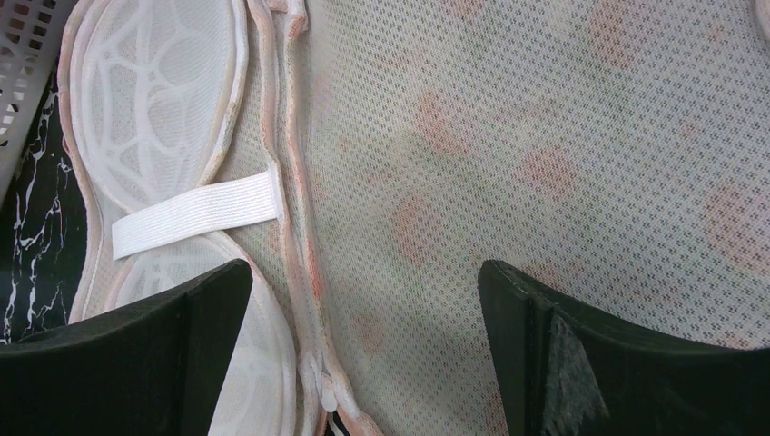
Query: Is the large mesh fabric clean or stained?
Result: Stained with faint reddish blotches
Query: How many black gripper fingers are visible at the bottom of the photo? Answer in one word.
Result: Two
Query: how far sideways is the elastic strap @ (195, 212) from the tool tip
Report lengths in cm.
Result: Left 8.3cm.
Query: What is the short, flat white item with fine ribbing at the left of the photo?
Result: It is a white elastic strap.
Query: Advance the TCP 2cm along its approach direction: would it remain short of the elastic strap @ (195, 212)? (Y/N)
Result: Y.
